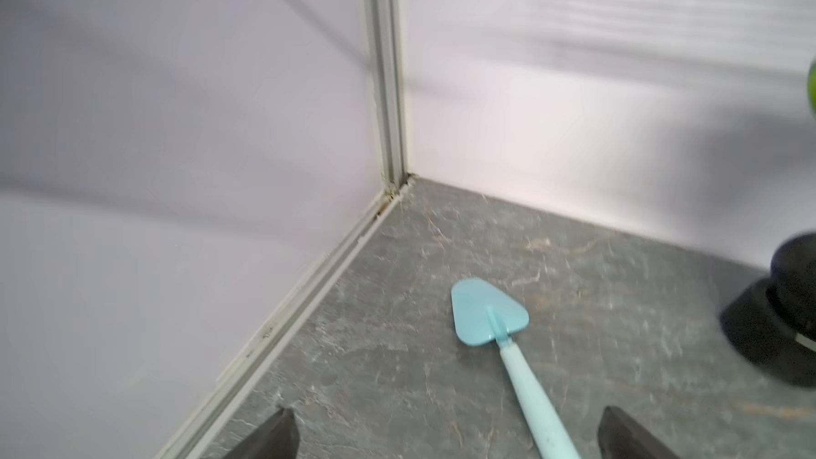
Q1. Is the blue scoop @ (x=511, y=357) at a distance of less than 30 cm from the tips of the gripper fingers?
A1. Yes.

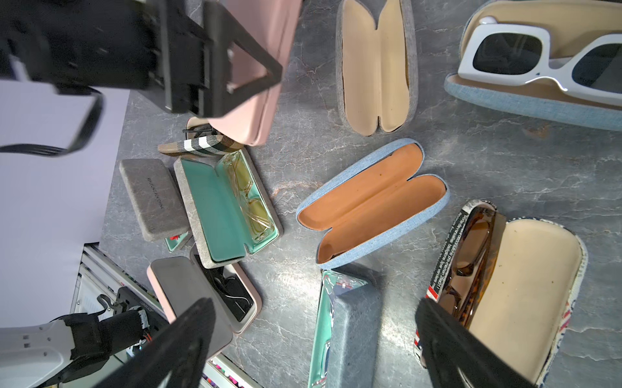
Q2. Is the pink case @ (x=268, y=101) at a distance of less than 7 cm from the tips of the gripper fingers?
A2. No.

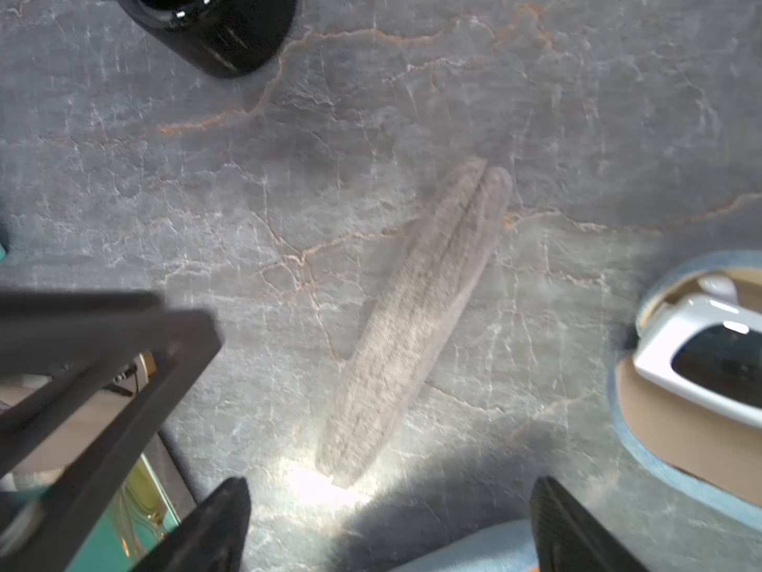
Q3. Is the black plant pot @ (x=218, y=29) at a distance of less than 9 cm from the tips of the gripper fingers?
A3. No.

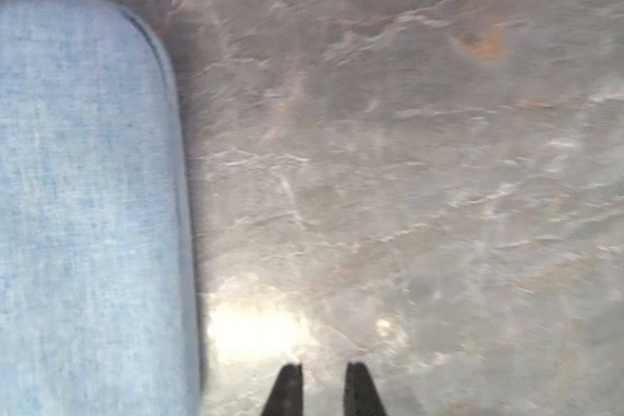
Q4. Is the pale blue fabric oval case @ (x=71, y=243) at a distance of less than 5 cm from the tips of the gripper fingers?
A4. No.

